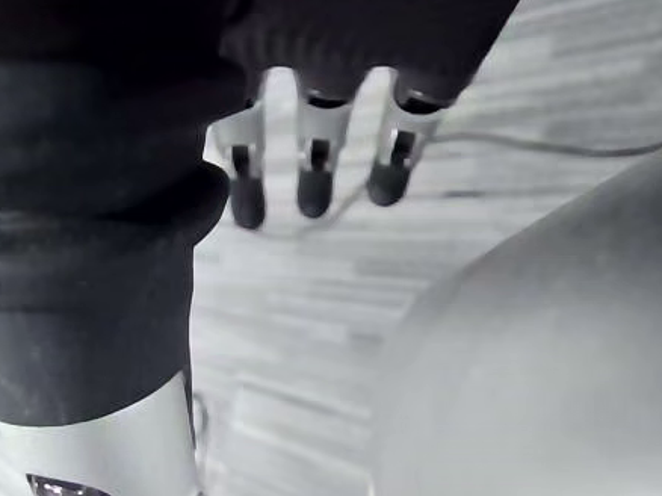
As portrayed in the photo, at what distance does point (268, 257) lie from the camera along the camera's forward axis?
86.8cm

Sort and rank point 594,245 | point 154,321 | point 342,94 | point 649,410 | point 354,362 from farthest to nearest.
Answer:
point 354,362, point 594,245, point 649,410, point 342,94, point 154,321

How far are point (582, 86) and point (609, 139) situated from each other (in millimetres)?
79

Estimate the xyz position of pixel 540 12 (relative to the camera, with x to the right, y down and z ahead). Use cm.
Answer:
(27.8, -31.0, 64.2)

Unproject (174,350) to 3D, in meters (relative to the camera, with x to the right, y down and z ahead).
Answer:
(-0.023, 0.015, 0.067)

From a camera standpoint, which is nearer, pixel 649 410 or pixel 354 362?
pixel 649 410

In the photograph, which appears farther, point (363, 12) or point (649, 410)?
point (649, 410)

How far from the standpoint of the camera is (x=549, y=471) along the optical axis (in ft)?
0.504

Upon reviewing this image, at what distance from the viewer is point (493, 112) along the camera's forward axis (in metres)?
0.660

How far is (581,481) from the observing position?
14.5cm

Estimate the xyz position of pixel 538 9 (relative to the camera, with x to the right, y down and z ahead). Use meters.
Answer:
(0.277, -0.315, 0.644)

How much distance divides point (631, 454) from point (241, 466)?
32.96 inches

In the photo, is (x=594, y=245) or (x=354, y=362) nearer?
(x=594, y=245)

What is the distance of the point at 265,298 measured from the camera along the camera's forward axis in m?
0.859

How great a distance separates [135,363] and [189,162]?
0.028 meters

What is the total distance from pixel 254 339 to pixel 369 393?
0.266 meters

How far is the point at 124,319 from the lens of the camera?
0.058 meters

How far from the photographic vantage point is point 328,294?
0.779m

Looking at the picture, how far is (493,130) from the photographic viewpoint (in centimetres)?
65.6

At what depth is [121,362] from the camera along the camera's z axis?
60 millimetres

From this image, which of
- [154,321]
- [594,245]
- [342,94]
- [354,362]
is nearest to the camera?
[154,321]

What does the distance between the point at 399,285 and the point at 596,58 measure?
1.260 feet

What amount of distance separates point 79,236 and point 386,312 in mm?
680
